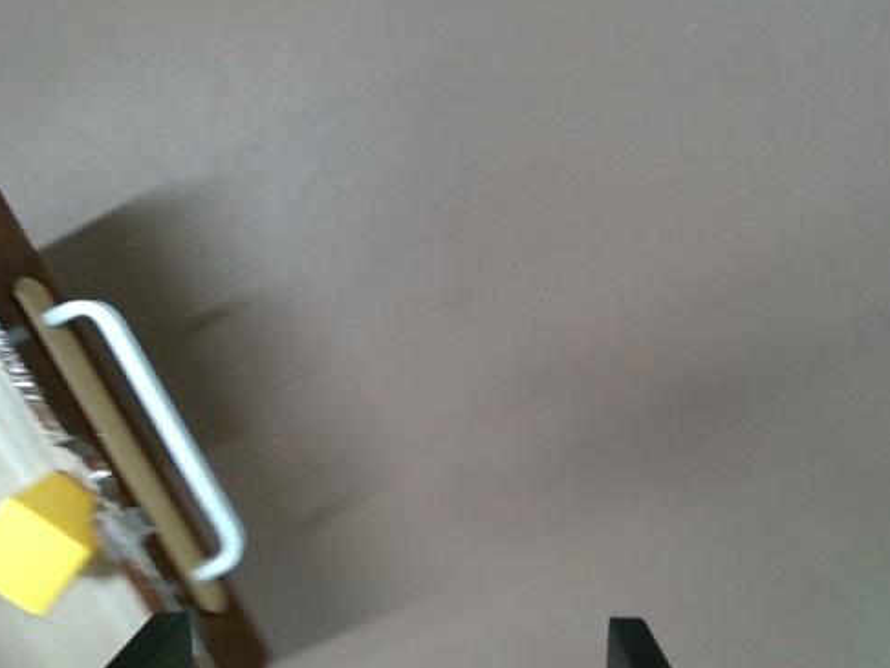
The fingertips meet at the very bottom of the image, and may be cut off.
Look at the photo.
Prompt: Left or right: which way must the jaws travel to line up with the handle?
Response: Left.

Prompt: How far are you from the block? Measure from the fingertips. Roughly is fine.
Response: 29 centimetres.

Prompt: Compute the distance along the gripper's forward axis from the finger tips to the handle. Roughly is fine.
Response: 22 centimetres.

